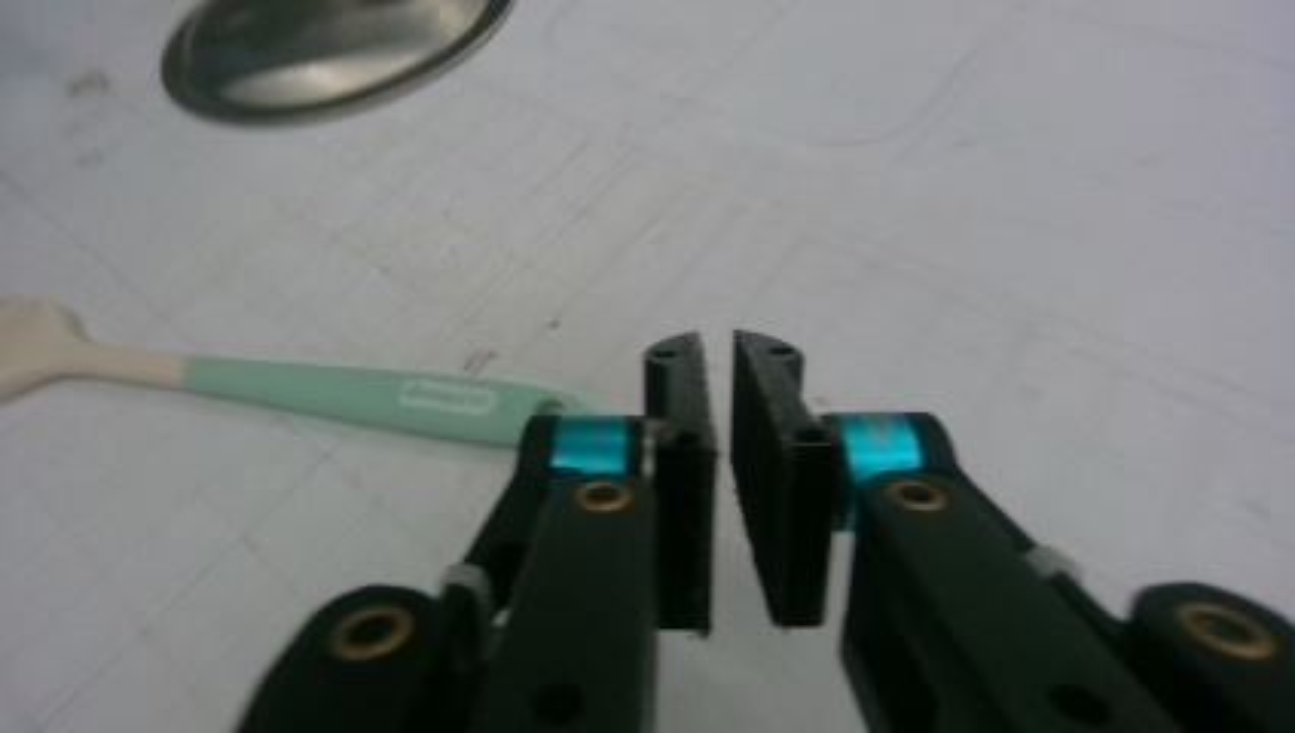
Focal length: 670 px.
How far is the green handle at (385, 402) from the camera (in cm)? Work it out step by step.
True size ≈ 1.3 cm
Endpoints: (383, 424), (390, 370)
Size in pixels = √((390 - 383)² + (424 - 370)²) = 54 px
Distance = focal length · true size / size in pixels = 670 · 1.3 / 54 = 16.1 cm
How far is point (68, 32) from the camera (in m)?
0.297
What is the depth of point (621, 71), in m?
0.230
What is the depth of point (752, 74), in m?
0.221
